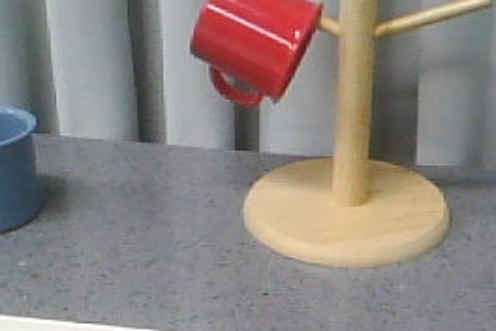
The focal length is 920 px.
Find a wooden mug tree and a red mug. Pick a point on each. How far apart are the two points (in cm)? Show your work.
Wooden mug tree: at (348, 209), depth ~ 65.8 cm
Red mug: at (256, 27), depth ~ 59.8 cm
Offset across the image ~ 13.2 cm
Depth offset = 65.8 - 59.8 = 6.0 cm
Total distance = sqrt(offset across the image**2 + depth offset**2) = sqrt(13.2**2 + 6.0**2) = 14.5 cm
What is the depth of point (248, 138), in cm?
79.9
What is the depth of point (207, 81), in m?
0.774
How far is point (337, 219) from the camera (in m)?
0.646
